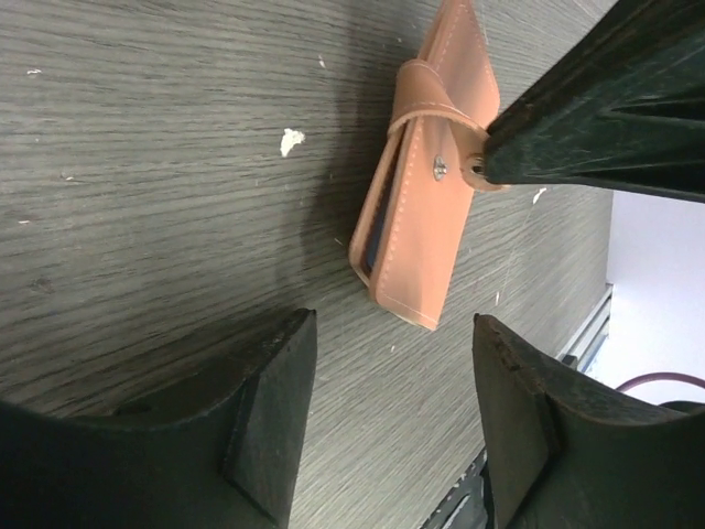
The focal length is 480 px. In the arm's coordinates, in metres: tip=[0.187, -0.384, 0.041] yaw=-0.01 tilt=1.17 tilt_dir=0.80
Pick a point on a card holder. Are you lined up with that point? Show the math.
Card holder: at (423, 236)
Going straight down, the gripper lands at: (331, 314)
Offset right in the image ≈ 0.018 m
Offset up in the image ≈ 0.027 m
Image right, in the arm's axes = (cos(yaw), sin(yaw)) = (cos(-0.01), sin(-0.01)) = (1.000, -0.010)
Image up, in the arm's axes = (-sin(yaw), cos(yaw)) = (0.010, 1.000)
Move = offset right × image right + offset up × image up = 0.018 × (1.000, -0.010) + 0.027 × (0.010, 1.000) = (0.018, 0.027) m
New position = tip + move = (0.187, -0.384) + (0.018, 0.027) = (0.205, -0.357) m
Length of the move = √(0.018² + 0.027²) = 0.032 m
Lined up (within 0.02 m)? 0.032 ≥ 0.02, so no
